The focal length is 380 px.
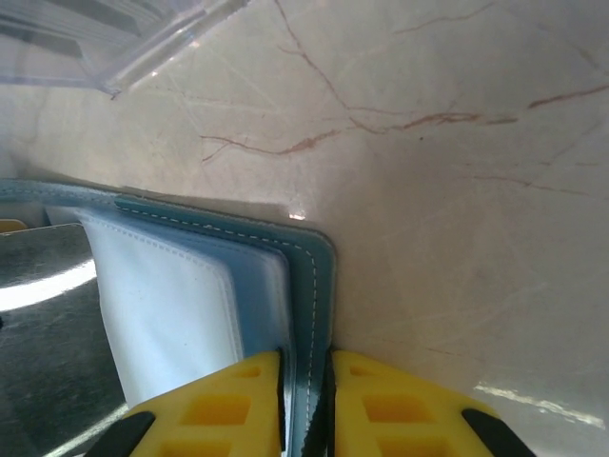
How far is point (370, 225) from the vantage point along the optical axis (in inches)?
2.83

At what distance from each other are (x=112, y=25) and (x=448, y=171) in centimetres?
7.1

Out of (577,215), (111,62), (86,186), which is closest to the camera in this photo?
(577,215)

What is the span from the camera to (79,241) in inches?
3.97

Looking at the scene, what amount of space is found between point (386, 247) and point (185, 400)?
0.047 meters

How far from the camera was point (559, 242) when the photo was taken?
6.0cm

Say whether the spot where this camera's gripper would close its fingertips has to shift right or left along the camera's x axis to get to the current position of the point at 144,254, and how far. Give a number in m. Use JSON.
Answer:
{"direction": "left", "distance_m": 0.039}

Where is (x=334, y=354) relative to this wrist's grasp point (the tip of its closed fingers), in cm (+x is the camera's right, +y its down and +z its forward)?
(0.6, -0.7, -0.8)

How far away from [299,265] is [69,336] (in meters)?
0.076

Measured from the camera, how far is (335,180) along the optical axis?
7.1cm

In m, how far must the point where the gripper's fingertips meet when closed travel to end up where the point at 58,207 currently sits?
0.081

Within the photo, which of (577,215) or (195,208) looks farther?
(195,208)

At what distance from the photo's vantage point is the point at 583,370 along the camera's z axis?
68mm

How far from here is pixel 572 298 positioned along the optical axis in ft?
0.207

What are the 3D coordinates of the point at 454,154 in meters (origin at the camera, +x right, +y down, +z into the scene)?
(0.025, -0.012, 0.060)

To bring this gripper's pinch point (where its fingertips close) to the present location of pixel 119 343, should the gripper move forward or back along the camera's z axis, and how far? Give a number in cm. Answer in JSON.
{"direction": "forward", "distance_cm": 2.0}

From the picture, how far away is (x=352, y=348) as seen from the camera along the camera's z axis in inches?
3.48

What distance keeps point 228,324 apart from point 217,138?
4.1 centimetres

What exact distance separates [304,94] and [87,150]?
0.202ft

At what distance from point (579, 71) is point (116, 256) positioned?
10.1 cm

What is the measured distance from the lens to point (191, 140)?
79mm

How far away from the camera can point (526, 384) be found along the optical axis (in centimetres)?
7.4

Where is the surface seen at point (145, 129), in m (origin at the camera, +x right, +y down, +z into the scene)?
(-0.035, -0.022, 0.083)

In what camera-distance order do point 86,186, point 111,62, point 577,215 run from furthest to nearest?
point 86,186
point 111,62
point 577,215

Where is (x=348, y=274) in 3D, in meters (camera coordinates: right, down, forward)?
(0.010, 0.009, 0.079)

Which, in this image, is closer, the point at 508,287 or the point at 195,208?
the point at 508,287

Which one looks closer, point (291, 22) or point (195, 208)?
point (291, 22)
